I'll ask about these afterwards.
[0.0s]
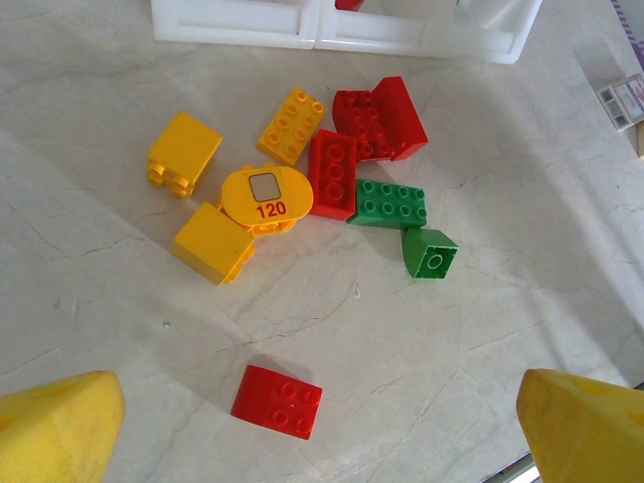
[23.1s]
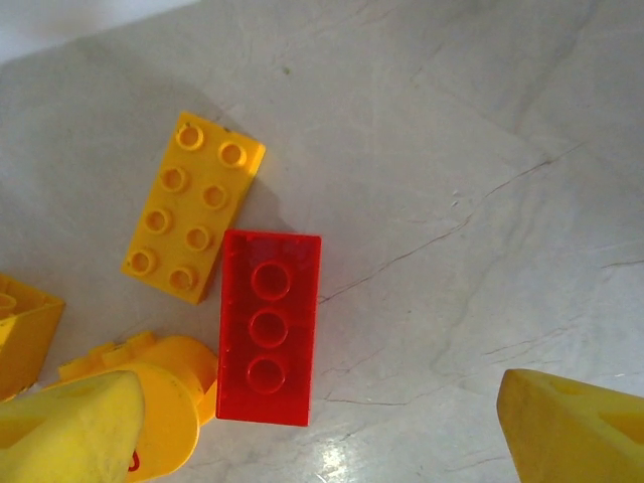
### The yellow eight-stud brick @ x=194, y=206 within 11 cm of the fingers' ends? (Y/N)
Y

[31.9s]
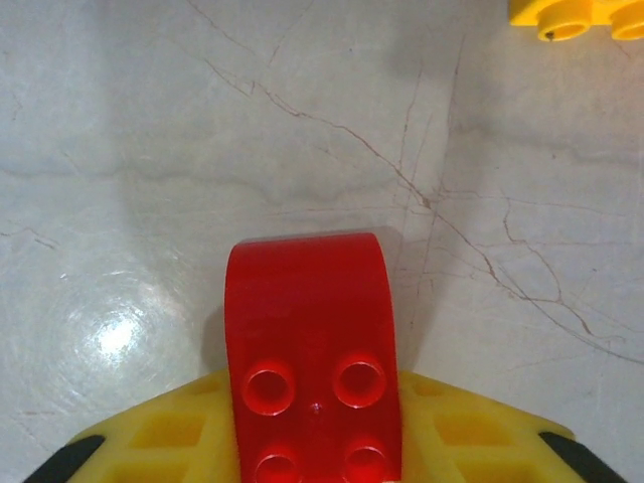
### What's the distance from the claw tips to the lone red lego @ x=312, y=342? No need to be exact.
Around 3 cm

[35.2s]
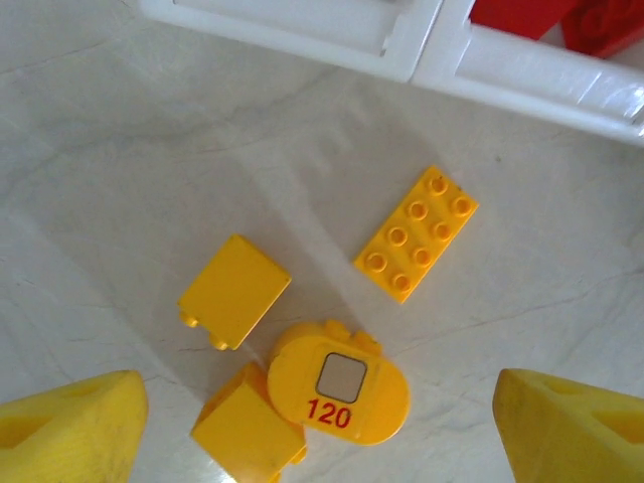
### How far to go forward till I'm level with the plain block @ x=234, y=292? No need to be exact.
Around 7 cm

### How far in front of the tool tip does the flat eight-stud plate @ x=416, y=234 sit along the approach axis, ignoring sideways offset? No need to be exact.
Around 11 cm

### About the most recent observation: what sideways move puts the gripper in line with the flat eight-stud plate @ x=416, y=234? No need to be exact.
Right 5 cm

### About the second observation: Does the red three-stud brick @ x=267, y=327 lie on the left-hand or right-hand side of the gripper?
Left

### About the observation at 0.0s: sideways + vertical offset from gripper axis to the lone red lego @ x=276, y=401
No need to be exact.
Left 2 cm, down 12 cm

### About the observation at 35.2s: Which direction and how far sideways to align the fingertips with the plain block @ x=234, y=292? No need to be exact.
Left 3 cm

